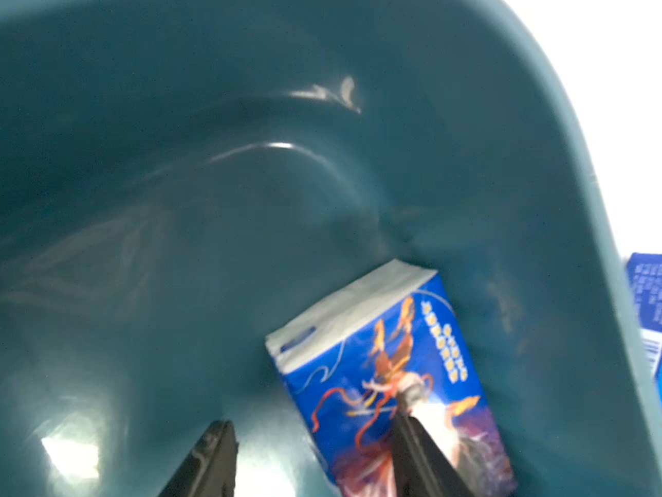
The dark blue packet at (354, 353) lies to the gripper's right.
